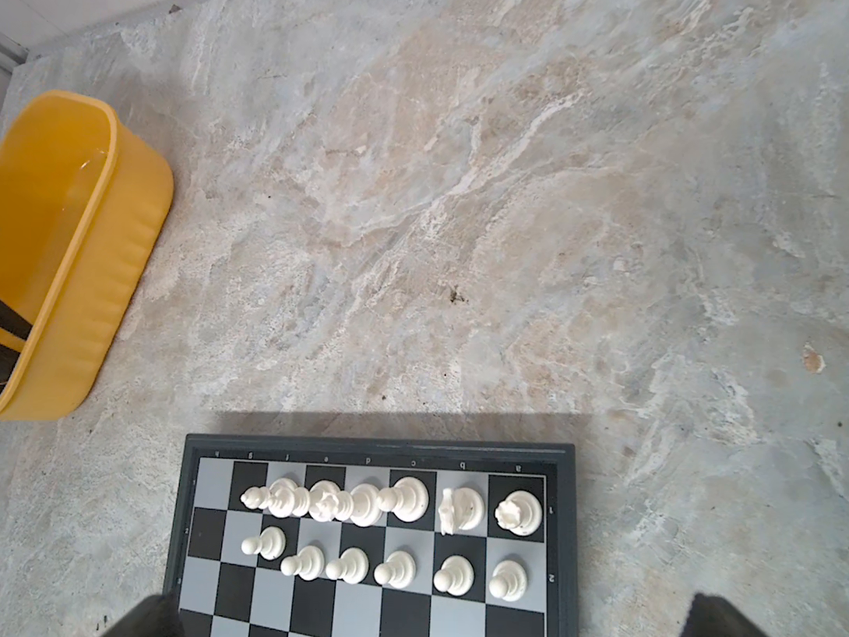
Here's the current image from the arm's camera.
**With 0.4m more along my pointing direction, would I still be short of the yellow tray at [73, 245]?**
No.

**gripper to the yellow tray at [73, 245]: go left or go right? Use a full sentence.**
With the gripper as reference, the yellow tray at [73, 245] sits to the left.

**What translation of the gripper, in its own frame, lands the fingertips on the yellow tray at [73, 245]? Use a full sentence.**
Using the gripper's own axes, the move from the fingertips to the yellow tray at [73, 245] is 0.250m left, 0.032m down and 0.301m forward.

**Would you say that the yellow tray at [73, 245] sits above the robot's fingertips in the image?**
Yes.

